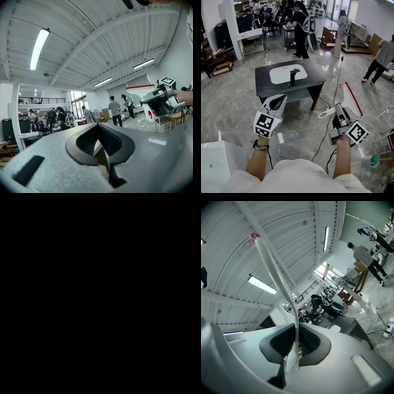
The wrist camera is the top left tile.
How far from the squeegee at pixel x=139, y=90 is point x=68, y=45, in m? Format: JSON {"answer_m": 1.82}
How far from point x=75, y=102 is point x=114, y=77, in m? Format: JSON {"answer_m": 4.37}
How far from point x=72, y=77 is point x=79, y=93, in m? Format: JSON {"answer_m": 3.17}
How far from point x=49, y=109 is point x=81, y=46, in m? Format: JSON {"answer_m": 7.71}
Compare the depth of the squeegee at pixel x=139, y=90 and point x=75, y=102. Which is farther? Format: JSON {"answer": "point x=75, y=102"}
How much distance separates the camera from point x=49, y=109, in m? Format: JSON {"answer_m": 5.79}
Tell me: point x=81, y=46 or point x=114, y=77, which is nearer the camera? Format: JSON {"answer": "point x=81, y=46"}
How much extra distance from the camera does point x=79, y=93 have compared with point x=68, y=45, in m? Format: JSON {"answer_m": 4.47}
